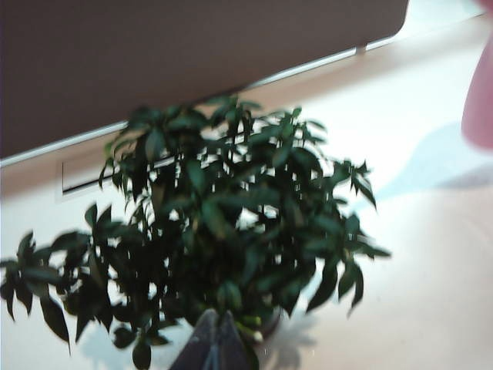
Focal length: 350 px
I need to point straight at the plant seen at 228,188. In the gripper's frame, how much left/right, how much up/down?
Shift 0.6 cm to the left and 2.1 cm down.

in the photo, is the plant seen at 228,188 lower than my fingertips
No.

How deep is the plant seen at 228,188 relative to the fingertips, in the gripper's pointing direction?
The plant seen at 228,188: 11.2 cm.

